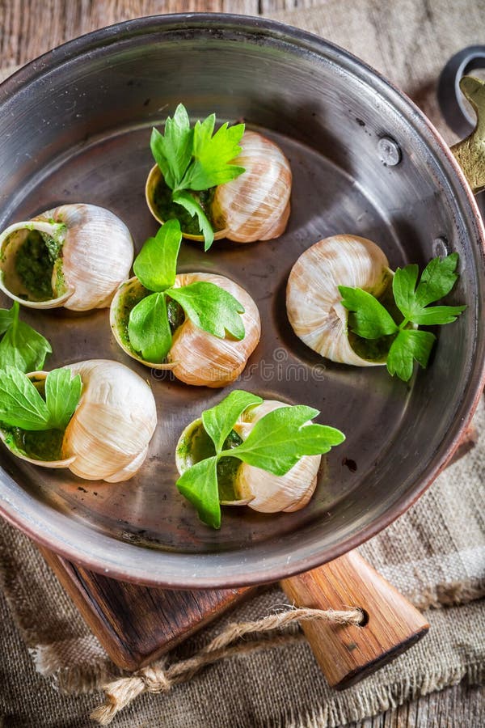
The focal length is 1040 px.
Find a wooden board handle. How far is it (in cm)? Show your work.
Position in the image: (352, 640)
Edge pixels: (312, 570), (391, 659)
Span in pixels = √((391 − 312)² + (659 − 570)²) = 119 px
True span ≈ 3.2 cm
Distance = focal length × true span / span in pixels = 1040 × 3.2 / 119 = 28.0 cm
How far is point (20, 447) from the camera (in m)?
0.280
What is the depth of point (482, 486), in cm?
31.0
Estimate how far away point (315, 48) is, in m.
0.286
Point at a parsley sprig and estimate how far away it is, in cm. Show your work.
Position in the image: (255, 450)
Edge pixels: (175, 484), (318, 412)
Span in pixels = √((318 − 175)² + (484 − 412)²) = 160 px
True span ≈ 4.1 cm
Distance = focal length × true span / span in pixels = 1040 × 4.1 / 160 = 26.6 cm
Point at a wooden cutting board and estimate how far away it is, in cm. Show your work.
Position in the image: (186, 612)
Edge pixels: (82, 615), (412, 609)
Span in pixels = √((412 − 82)² + (615 − 609)²) = 330 px
True span ≈ 8.7 cm
Distance = focal length × true span / span in pixels = 1040 × 8.7 / 330 = 27.4 cm
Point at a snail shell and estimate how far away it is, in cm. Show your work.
Position in the image: (197, 342)
Edge pixels: (110, 315), (252, 350)
Span in pixels = √((252 − 110)² + (350 − 315)²) = 146 px
True span ≈ 4.0 cm
Distance = focal length × true span / span in pixels = 1040 × 4.0 / 146 = 28.5 cm
